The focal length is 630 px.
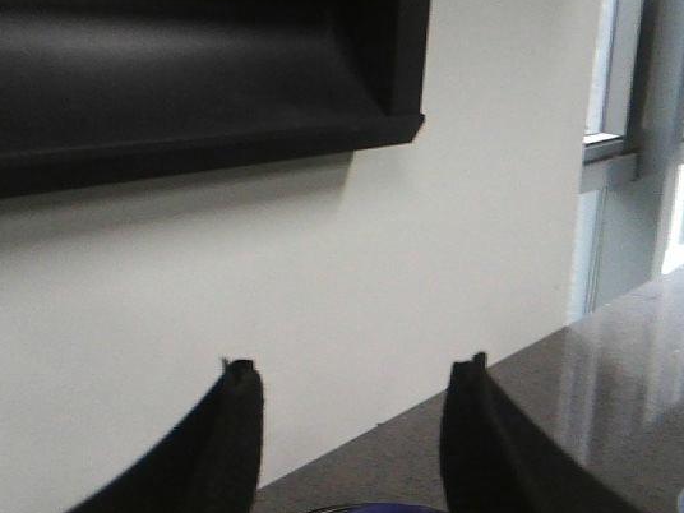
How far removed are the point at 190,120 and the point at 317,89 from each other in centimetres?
10.6

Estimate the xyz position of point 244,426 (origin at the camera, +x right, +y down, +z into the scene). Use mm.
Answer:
(-14, 24, 89)

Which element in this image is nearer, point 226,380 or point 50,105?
point 226,380

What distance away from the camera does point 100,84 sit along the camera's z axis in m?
0.340

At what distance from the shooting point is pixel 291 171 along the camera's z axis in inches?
19.70

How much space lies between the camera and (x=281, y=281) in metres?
0.523

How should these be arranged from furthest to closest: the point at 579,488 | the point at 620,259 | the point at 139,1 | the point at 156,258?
the point at 620,259 > the point at 156,258 > the point at 139,1 > the point at 579,488

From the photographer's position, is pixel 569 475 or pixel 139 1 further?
pixel 139 1

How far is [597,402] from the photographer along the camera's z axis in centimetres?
71.4

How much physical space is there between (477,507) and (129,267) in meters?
0.377

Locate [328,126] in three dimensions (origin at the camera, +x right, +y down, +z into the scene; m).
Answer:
(-0.009, -0.089, 0.430)

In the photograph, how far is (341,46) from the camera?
0.464 metres

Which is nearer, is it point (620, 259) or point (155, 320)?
point (155, 320)

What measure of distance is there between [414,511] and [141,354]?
251mm

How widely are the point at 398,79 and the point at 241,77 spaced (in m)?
0.120

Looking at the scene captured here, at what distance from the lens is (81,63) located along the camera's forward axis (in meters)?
0.334

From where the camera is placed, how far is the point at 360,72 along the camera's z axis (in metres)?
0.466

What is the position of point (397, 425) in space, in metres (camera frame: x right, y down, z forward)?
(0.058, 0.175, 0.663)

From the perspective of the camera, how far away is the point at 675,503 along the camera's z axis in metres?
0.568

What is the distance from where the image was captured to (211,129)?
377 mm

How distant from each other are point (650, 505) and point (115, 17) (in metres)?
0.575

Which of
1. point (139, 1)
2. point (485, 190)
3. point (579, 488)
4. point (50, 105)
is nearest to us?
point (579, 488)

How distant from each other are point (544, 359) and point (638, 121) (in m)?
1.187
